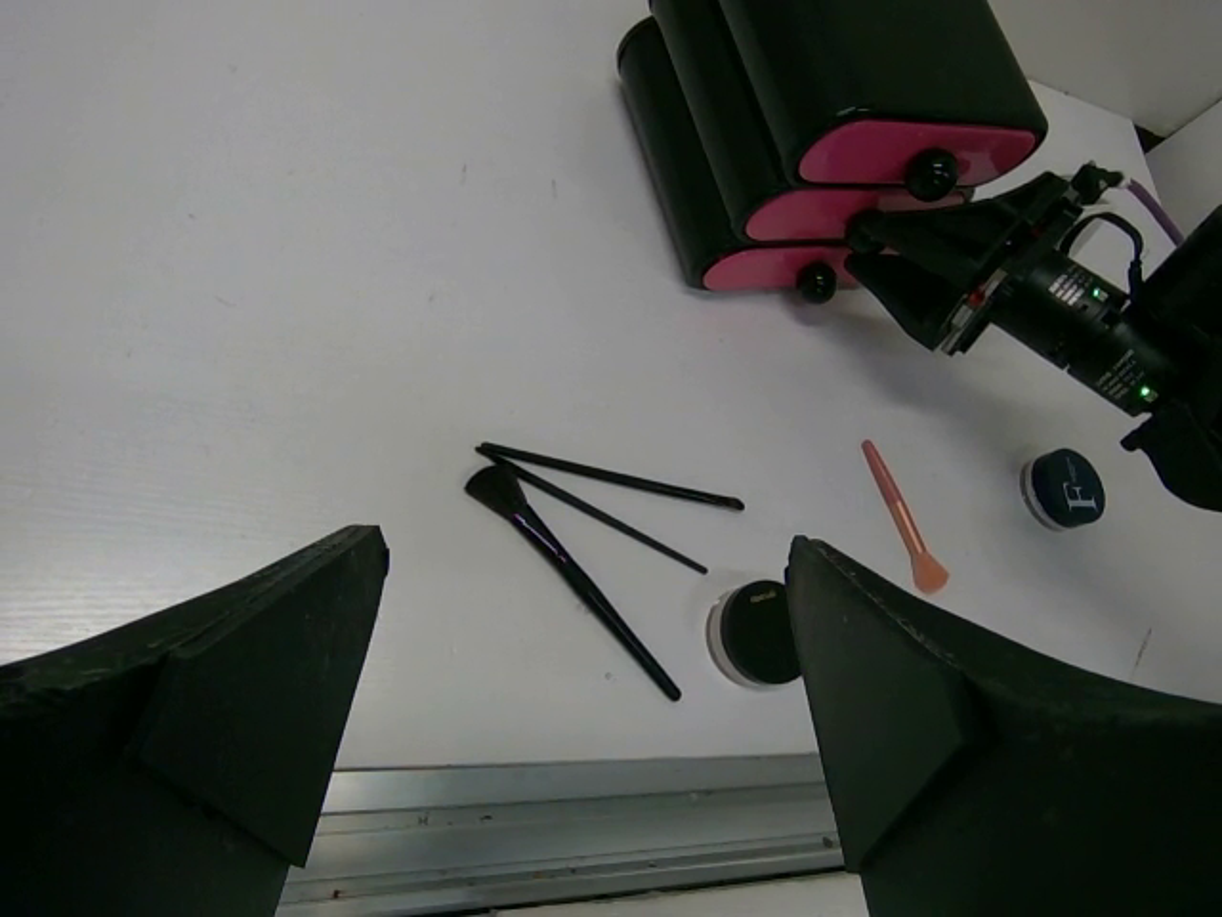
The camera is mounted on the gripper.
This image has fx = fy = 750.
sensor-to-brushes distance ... 430 mm
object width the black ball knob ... 29 mm
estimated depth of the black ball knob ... 436 mm
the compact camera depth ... 442 mm
